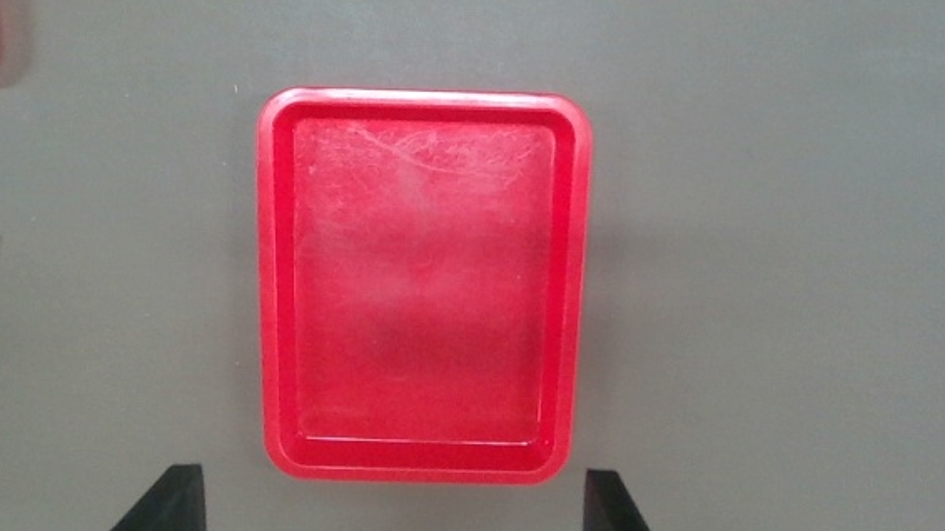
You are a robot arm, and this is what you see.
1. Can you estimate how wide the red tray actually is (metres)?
0.263 metres, roughly.
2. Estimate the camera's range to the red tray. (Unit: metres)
Its depth is about 0.556 metres.
